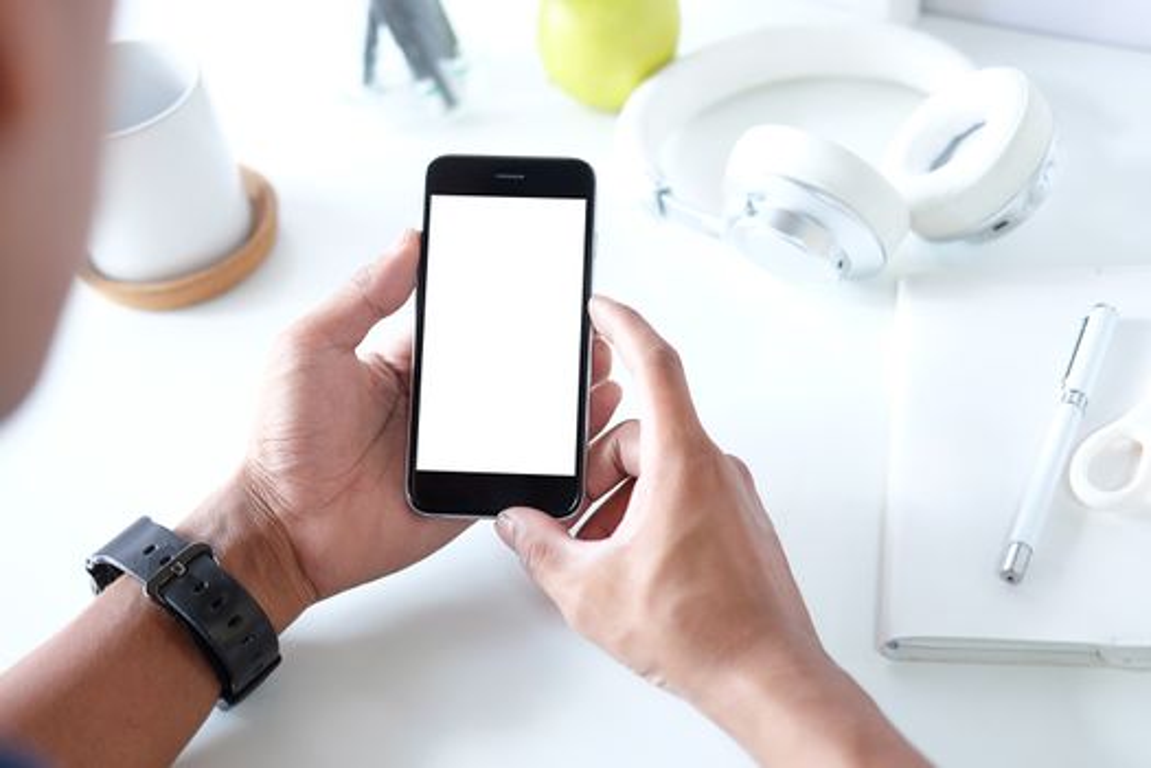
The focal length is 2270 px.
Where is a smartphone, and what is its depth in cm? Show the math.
Pixel: (500, 336)
Endpoints: (487, 512), (514, 161)
Size in pixels = sqrt((514 - 487)^2 + (512 - 161)^2) = 352 px
Actual size: about 13.9 cm
Distance from the camera = focal length * actual size / size in pixels = 2270 * 13.9 / 352 = 89.6 cm
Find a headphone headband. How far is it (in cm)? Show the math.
Pixel: (768, 69)
Endpoints: (619, 139), (921, 34)
Size in pixels = sqrt((921 - 619)^2 + (139 - 34)^2) = 320 px
Actual size: about 14.3 cm
Distance from the camera = focal length * actual size / size in pixels = 2270 * 14.3 / 320 = 101.4 cm
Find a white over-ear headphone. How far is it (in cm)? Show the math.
Pixel: (829, 183)
Endpoints: (619, 143), (1049, 152)
Size in pixels = sqrt((1049 - 619)^2 + (152 - 143)^2) = 430 px
Actual size: about 17.6 cm
Distance from the camera = focal length * actual size / size in pixels = 2270 * 17.6 / 430 = 92.9 cm
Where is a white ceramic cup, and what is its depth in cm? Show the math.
Pixel: (165, 172)
Endpoints: (154, 44), (172, 277)
Size in pixels = sqrt((172 - 154)^2 + (277 - 44)^2) = 234 px
Actual size: about 10.0 cm
Distance from the camera = focal length * actual size / size in pixels = 2270 * 10.0 / 234 = 97.0 cm
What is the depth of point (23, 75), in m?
0.585
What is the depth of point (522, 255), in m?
0.900
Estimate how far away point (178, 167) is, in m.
0.954
